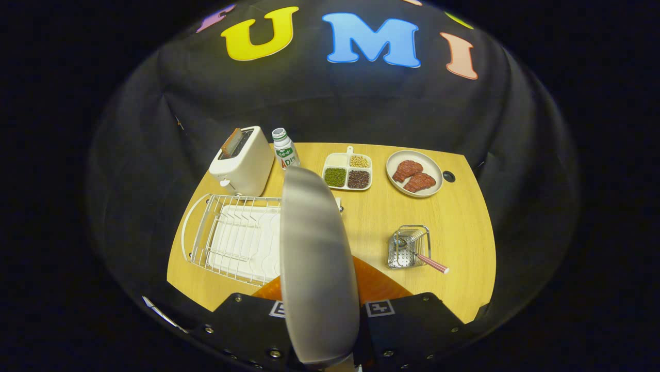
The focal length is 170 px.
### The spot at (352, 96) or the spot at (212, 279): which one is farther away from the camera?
The spot at (352, 96)

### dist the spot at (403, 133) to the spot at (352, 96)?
29.5 cm

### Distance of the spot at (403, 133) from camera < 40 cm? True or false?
False

